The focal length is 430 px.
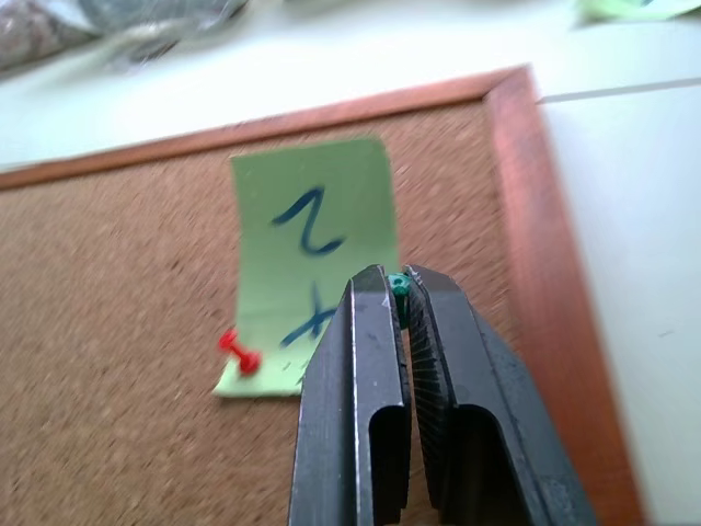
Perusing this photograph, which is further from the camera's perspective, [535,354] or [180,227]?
[180,227]

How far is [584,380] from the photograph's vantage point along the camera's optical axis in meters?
0.092

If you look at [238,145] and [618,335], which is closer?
[618,335]

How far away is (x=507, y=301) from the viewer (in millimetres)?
112

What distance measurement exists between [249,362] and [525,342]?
71 mm

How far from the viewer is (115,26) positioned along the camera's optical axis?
1.155 feet

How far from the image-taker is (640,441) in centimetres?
8.9

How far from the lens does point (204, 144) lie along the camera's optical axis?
0.708 ft

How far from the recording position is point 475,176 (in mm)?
147

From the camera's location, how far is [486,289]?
116 mm

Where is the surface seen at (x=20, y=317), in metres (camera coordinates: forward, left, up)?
(0.168, 0.128, -0.022)

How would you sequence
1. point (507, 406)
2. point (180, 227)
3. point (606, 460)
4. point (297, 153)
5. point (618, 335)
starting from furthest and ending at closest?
point (180, 227) → point (297, 153) → point (618, 335) → point (606, 460) → point (507, 406)

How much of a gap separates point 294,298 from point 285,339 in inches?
0.51

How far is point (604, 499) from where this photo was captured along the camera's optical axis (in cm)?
7.7

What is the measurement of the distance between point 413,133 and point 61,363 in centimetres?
15.4

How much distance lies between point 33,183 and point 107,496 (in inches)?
8.40

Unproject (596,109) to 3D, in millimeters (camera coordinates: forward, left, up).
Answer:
(169, -99, 60)

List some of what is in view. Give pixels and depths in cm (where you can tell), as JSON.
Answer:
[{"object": "tiny green-headed pushpin", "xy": [399, 286]}, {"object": "red pushpin", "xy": [241, 354], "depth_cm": 11.7}, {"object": "green note", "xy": [311, 264], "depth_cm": 13.1}]
